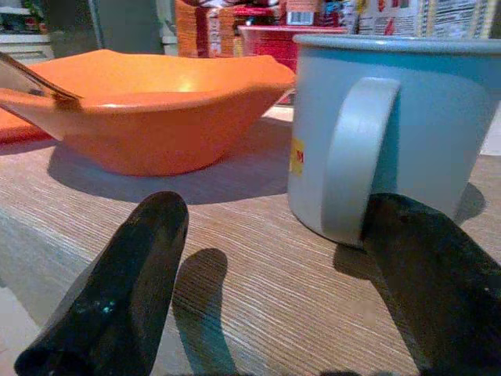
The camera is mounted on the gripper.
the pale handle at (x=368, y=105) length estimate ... 5.5 cm
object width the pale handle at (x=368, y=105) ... 1.4 cm
